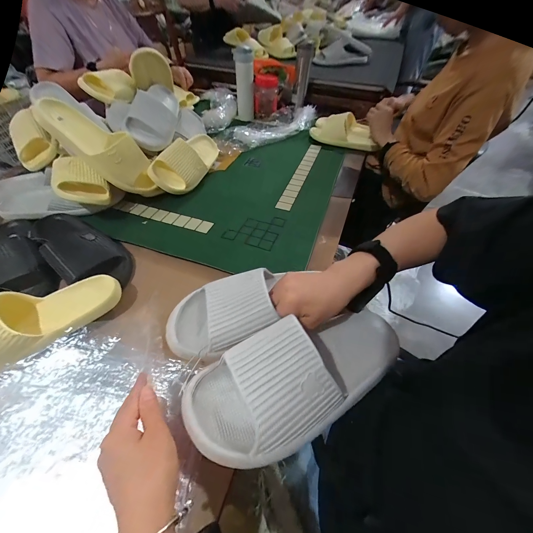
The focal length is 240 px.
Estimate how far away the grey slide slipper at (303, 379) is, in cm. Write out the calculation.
Edge pixels: (195, 447), (380, 317)
Actual span across the line of sight: about 25.6 cm
Span in pixels = sqrt((380 - 195)^2 + (447 - 317)^2) = 226 px
Depth = focal length * actual span / span in pixels = 240 * 25.6 / 226 = 27.2 cm
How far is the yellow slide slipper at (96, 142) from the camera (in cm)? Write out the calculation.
Edge pixels: (36, 101), (162, 191)
Actual span across the line of sight: about 34.1 cm
Span in pixels = sqrt((162 - 36)^2 + (191 - 101)^2) = 155 px
Depth = focal length * actual span / span in pixels = 240 * 34.1 / 155 = 52.8 cm
